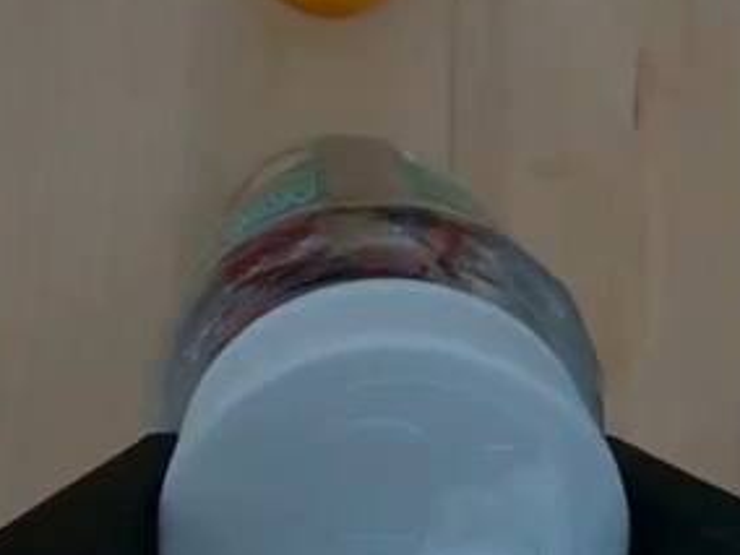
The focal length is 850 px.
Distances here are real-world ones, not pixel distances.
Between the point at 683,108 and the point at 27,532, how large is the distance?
28.2 cm

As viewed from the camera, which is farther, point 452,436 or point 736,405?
point 736,405

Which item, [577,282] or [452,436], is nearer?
[452,436]

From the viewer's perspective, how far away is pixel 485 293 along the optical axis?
10.2cm

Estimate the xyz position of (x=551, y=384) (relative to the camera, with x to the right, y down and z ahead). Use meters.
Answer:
(0.018, 0.011, 0.086)

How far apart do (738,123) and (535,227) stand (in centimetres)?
9.0

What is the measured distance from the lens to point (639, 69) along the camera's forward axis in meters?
0.30

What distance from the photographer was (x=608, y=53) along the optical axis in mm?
297

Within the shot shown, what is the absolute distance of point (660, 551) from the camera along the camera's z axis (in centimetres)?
8.5

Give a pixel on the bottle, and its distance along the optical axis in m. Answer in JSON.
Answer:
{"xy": [389, 368], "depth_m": 0.084}

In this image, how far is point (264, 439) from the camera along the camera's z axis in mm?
84

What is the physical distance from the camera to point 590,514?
8.6 cm

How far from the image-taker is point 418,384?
0.08m

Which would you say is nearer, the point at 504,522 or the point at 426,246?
the point at 504,522

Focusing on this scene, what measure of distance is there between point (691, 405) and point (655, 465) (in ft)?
0.70

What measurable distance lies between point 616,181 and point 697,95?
0.05 metres

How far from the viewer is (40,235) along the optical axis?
196 mm

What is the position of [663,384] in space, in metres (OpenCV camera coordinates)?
(0.100, 0.037, 0.293)
